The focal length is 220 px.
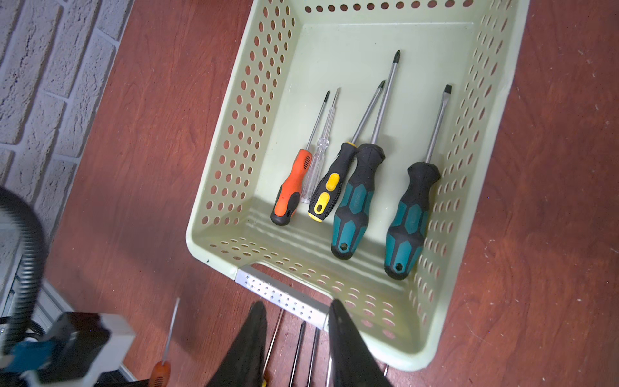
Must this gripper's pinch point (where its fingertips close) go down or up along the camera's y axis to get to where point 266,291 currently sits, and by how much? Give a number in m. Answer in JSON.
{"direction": "down", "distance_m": 0.023}

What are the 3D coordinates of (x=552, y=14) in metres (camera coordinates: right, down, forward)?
(0.225, -0.148, 0.195)

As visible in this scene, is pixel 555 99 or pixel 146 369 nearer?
pixel 555 99

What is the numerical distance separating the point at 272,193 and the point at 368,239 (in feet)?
0.404

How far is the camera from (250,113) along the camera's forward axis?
237mm

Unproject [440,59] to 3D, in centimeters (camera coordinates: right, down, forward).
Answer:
(14.1, -12.5, 22.0)

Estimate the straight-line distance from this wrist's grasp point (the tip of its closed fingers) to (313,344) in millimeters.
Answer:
169

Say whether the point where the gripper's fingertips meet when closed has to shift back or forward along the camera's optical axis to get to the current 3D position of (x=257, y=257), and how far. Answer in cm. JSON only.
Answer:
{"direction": "forward", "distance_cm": 11.9}

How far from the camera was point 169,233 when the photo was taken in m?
0.327

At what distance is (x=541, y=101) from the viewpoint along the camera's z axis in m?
0.190

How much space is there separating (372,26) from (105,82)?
595 mm

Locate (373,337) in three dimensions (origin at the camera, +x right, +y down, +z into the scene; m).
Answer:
(0.046, 0.088, 0.141)

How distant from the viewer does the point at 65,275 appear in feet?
1.325

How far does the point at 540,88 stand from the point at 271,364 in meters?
0.367

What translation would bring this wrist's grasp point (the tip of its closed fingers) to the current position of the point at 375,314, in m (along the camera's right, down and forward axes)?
(0.057, 0.039, 0.076)

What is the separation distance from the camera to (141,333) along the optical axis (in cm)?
32.1

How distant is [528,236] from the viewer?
18.3 cm

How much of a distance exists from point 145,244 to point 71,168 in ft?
1.118

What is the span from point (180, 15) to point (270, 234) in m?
0.396

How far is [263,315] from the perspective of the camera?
3.47 inches

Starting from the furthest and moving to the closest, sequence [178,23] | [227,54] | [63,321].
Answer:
1. [178,23]
2. [227,54]
3. [63,321]

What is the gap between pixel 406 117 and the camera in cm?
22.5

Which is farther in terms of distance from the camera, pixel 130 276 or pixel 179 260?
pixel 130 276

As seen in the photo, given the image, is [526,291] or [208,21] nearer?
[526,291]

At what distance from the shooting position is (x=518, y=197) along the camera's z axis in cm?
18.8

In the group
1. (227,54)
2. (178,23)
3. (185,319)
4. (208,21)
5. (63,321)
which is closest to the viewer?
(63,321)

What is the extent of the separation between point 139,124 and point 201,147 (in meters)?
0.160
